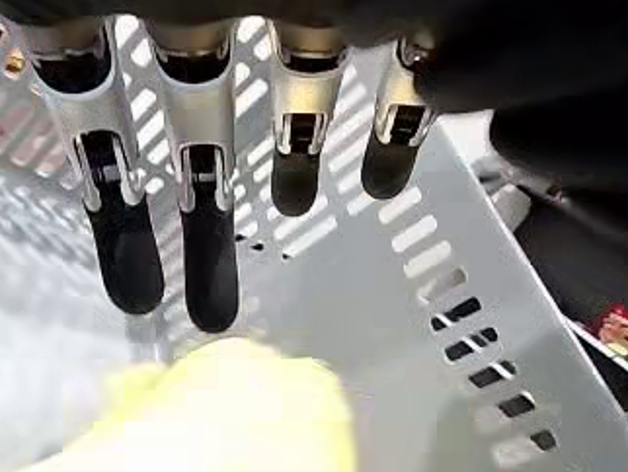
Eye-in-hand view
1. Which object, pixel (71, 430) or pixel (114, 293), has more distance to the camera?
pixel (71, 430)
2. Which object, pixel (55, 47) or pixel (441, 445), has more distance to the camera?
pixel (441, 445)
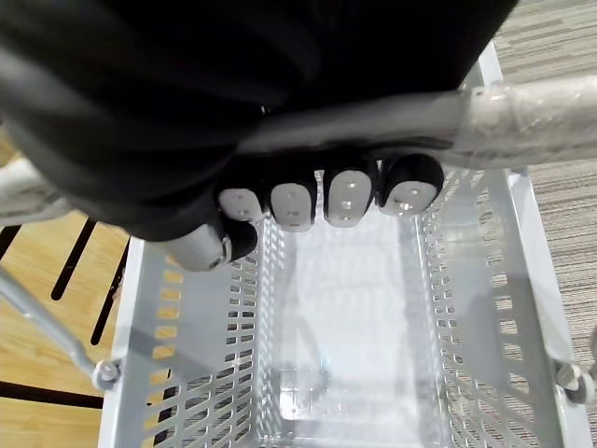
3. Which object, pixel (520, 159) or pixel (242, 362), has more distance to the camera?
pixel (242, 362)
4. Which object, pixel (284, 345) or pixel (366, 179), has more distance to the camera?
pixel (284, 345)
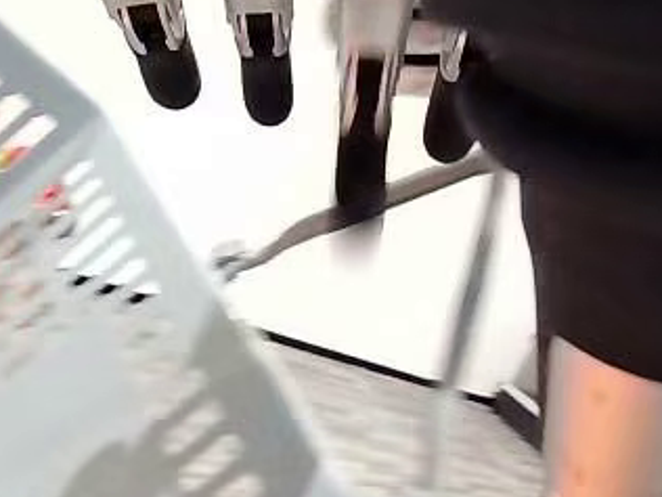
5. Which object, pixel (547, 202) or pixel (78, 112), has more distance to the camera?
pixel (78, 112)
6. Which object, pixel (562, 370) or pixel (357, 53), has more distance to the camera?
pixel (357, 53)
